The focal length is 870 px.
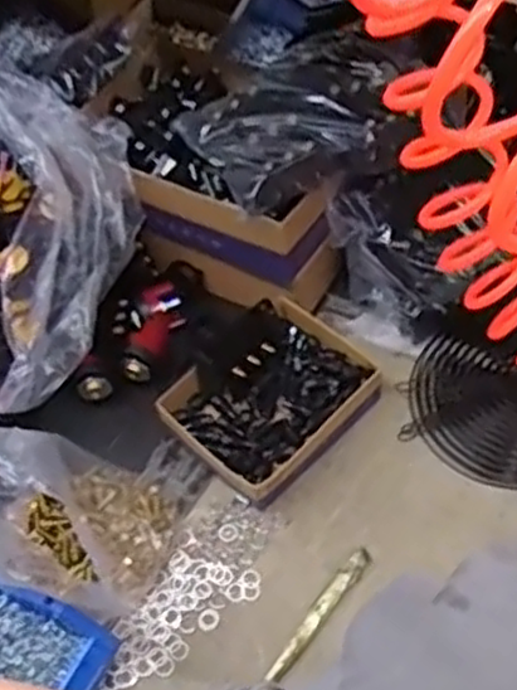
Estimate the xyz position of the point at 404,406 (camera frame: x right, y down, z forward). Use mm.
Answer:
(139, 59, 821)

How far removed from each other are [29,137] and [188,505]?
339 millimetres

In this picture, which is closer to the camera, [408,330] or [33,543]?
[33,543]

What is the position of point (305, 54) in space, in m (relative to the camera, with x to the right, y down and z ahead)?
(0.046, -0.258, 0.864)

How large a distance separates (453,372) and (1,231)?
43.5 centimetres

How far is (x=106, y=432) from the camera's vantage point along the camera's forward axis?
0.862m

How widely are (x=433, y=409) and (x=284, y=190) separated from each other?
24.0cm

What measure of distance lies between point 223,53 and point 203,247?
235 millimetres

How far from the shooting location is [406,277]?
85.9cm

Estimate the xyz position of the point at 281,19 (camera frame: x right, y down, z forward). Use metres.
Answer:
(0.030, -0.354, 1.067)

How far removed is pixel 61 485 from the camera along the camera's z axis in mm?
772

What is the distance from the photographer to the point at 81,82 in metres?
0.910

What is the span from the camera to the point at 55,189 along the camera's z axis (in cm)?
81.0

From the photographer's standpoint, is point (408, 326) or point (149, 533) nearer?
point (149, 533)

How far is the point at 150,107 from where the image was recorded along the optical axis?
0.948m

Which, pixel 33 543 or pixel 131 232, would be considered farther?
pixel 131 232

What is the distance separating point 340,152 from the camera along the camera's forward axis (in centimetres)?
77.4

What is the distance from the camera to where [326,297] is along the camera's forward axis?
0.906 meters

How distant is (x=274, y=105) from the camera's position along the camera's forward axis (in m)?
0.822

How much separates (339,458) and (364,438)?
0.103ft
